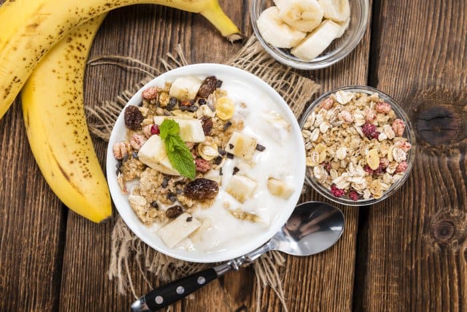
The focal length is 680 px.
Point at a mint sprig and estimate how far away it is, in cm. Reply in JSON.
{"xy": [177, 149], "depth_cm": 47.0}
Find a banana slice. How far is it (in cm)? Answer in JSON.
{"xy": [277, 29], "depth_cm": 51.2}
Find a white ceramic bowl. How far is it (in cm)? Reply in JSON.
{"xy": [232, 86], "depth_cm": 50.0}
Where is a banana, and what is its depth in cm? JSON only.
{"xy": [65, 126], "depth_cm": 49.6}
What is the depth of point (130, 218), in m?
0.489
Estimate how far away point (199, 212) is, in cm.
48.6
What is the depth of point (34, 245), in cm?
52.8
